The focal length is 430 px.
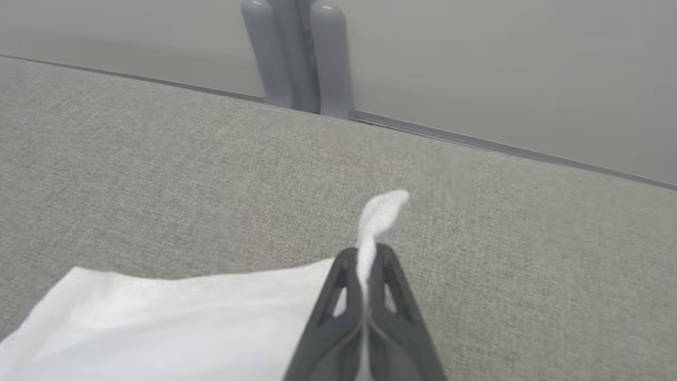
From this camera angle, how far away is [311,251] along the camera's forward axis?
20.0 cm

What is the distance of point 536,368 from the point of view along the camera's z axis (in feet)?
0.56

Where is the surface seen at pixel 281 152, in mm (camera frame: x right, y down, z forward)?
(-31, -21, 234)

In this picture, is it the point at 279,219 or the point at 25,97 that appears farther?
the point at 25,97

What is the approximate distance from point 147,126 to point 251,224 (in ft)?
0.31

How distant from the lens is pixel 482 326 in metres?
0.18

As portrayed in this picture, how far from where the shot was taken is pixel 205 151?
9.47 inches

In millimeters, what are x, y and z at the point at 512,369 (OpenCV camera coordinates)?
(70, 72, 170)

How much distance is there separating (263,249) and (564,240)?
144 millimetres

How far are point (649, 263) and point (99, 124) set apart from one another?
11.90 inches

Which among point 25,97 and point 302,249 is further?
point 25,97

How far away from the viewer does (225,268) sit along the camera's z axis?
196mm

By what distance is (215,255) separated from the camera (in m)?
0.20

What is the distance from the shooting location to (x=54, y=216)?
0.711 ft

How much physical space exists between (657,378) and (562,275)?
2.09 inches

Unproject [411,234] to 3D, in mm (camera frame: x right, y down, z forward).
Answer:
(35, 21, 206)

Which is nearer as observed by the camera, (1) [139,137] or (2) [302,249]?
(2) [302,249]

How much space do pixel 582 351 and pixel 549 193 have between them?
0.242 ft

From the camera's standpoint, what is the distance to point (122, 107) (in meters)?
0.26

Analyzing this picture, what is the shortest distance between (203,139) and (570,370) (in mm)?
209

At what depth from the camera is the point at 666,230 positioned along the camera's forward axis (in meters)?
0.20
